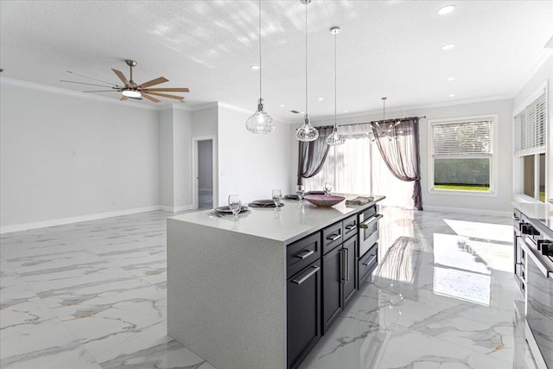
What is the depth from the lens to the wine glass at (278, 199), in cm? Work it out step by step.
Edges: (276, 189), (278, 210)
Real size parallel to the image plane ~ 18.4 cm
Size in the image = sqrt((278 - 276)**2 + (210 - 189)**2) = 21 px
Focal length ~ 280 px
Distance from the camera = focal length * real size / size in the image = 280 * 18.4 / 21 = 245.3 cm
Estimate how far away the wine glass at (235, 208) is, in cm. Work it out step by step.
Edges: (233, 194), (236, 219)
Real size parallel to the image plane ~ 17.7 cm
Size in the image = sqrt((236 - 233)**2 + (219 - 194)**2) = 25 px
Distance from the camera = focal length * real size / size in the image = 280 * 17.7 / 25 = 198.2 cm
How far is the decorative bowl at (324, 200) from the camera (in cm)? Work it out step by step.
Edges: (304, 198), (345, 198)
Real size parallel to the image plane ~ 36.7 cm
Size in the image = 345 - 304 = 41 px
Distance from the camera = focal length * real size / size in the image = 280 * 36.7 / 41 = 250.6 cm
